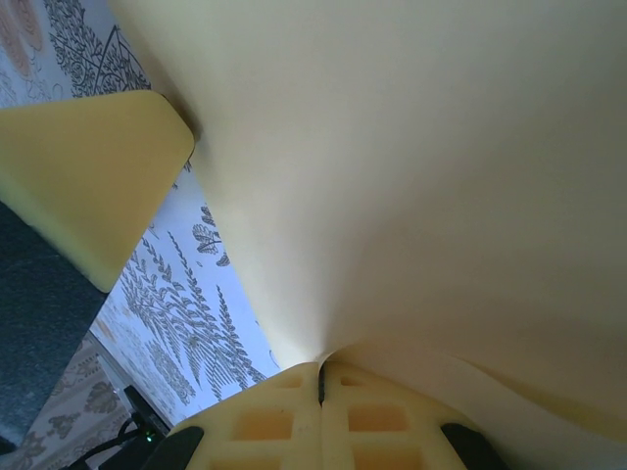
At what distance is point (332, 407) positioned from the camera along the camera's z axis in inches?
2.65

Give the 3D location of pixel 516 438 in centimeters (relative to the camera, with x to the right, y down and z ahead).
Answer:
(3.3, 3.4, 6.3)

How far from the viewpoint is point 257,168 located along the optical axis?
3.17 inches

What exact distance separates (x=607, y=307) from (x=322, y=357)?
65 mm

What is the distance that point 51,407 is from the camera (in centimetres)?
61.8

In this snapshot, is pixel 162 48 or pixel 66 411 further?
pixel 66 411

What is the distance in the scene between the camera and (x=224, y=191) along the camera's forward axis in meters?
0.09

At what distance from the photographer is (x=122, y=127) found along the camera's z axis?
0.07 metres

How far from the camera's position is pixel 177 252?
0.448ft

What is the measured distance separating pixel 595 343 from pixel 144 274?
0.18m

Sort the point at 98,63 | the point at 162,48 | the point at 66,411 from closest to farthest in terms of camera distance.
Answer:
the point at 162,48
the point at 98,63
the point at 66,411

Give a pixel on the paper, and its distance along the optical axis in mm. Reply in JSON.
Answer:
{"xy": [411, 176], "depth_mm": 55}

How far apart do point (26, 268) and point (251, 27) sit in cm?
5.4

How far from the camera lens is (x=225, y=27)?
67 millimetres

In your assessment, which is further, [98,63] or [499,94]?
[98,63]

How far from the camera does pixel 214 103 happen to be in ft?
0.26

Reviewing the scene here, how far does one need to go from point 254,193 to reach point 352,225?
0.089 feet

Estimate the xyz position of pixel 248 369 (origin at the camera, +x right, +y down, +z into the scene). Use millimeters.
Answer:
(-25, 49, 138)
